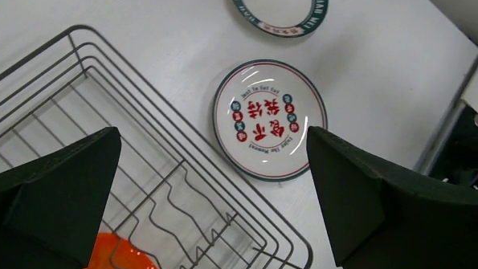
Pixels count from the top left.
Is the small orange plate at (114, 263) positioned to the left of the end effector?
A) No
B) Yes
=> B)
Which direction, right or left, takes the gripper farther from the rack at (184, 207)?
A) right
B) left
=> A)
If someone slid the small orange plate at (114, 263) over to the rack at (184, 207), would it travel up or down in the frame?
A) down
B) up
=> B)
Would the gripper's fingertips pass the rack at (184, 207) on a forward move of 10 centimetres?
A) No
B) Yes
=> B)
